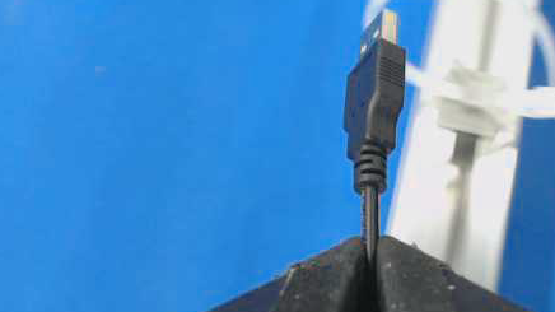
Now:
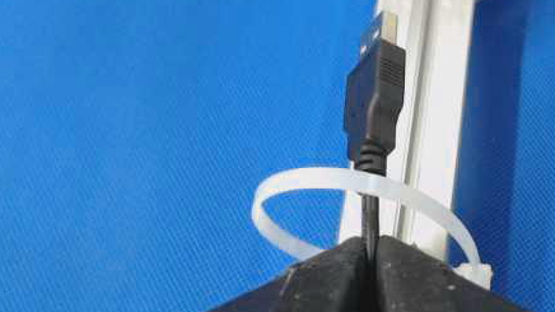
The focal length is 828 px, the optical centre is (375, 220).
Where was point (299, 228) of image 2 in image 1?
hidden
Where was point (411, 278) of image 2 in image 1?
on the gripper
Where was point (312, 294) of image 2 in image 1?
on the gripper
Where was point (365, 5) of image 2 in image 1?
out of view
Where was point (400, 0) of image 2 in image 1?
out of view
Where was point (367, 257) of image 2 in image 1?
on the gripper
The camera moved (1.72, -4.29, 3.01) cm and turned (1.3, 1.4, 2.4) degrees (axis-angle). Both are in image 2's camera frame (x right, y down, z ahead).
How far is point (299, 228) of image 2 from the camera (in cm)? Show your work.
Same point in image 1: hidden, so can't triangulate
Depth by eye ~ 24.0 cm
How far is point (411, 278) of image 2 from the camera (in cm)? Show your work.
Same point in image 1: it moves with the camera, so can't triangulate
Depth by eye ~ 11.7 cm
